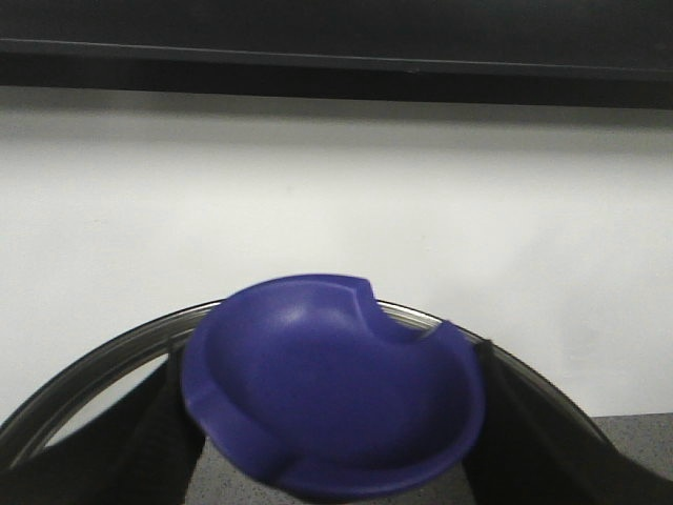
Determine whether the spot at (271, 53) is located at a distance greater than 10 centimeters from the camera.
yes
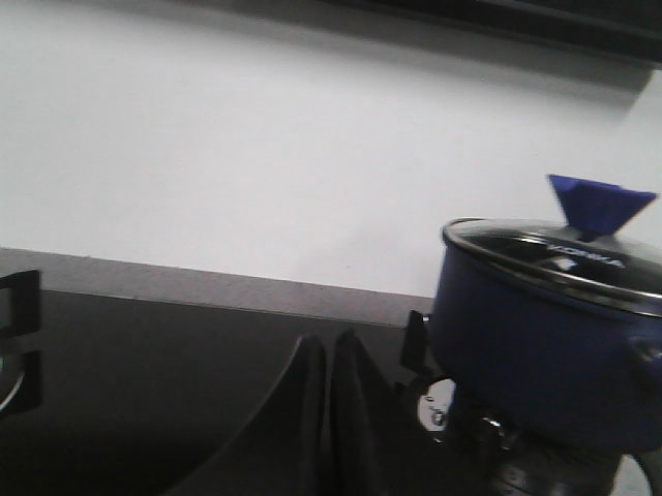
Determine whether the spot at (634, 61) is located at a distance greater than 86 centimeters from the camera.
no
